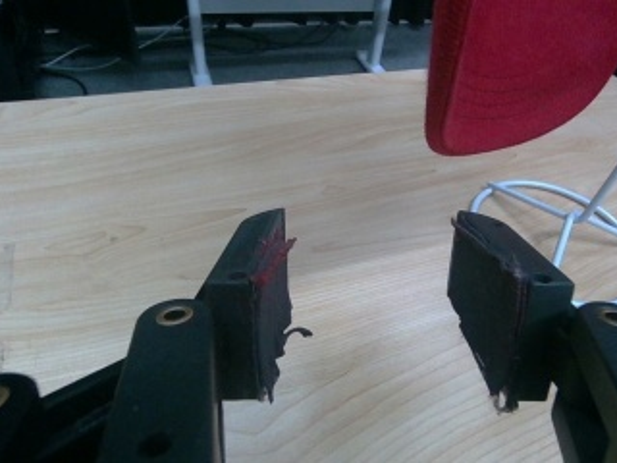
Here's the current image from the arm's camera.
- Can you tell how far the point at (x=245, y=348) is from the camera in centimetres?
= 7.7
- In this photo, does the point at (x=8, y=49) lie less than 200 cm from the point the shot was taken from? (Y/N)
= Y.
- Quick one: the point at (x=319, y=340) or the point at (x=211, y=157), which is farther out from the camera?
= point at (x=211, y=157)
- Guess how far the point at (x=394, y=47) is from the lens. Give it in centimetres.
= 204.5
- Estimate the camera's range to the point at (x=193, y=161). Give it in centimetres.
= 35.8
- The point at (x=319, y=340) to the point at (x=99, y=367), how far in centimetres?
= 12.0
- What's the z-distance of the point at (x=99, y=367) from the camera in centimetres?
= 22.9
- How long would a straight line from the point at (x=211, y=157) to the point at (x=245, y=348) be in centimetres?
= 30.7
